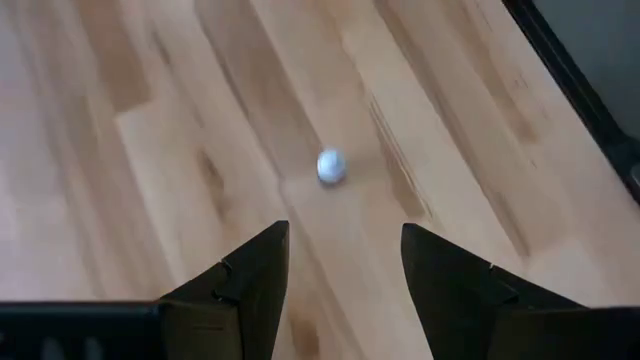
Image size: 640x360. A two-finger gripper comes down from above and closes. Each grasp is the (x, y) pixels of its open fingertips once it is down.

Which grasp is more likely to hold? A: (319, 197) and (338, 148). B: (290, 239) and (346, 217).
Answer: A

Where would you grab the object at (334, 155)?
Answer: [[304, 170], [359, 176]]

